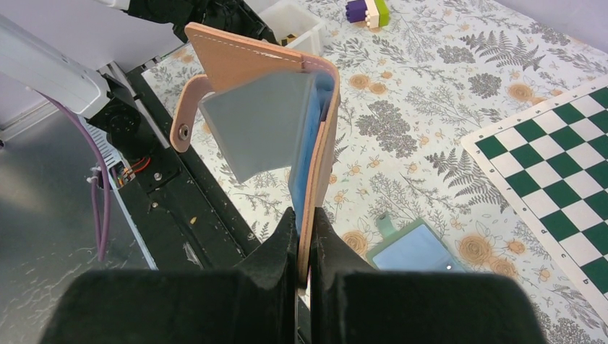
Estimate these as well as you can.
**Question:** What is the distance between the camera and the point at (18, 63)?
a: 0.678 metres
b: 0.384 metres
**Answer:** b

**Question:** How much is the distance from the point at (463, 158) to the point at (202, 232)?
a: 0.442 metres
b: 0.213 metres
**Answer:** a

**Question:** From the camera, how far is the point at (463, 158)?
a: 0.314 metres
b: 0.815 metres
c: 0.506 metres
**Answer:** c

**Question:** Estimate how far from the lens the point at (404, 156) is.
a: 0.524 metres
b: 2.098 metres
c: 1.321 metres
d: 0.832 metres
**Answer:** a

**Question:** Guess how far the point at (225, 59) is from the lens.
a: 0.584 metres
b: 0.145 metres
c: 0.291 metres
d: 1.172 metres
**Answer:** b

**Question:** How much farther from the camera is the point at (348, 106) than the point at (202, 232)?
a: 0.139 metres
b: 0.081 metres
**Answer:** b

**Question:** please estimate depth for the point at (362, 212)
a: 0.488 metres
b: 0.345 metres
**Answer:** a

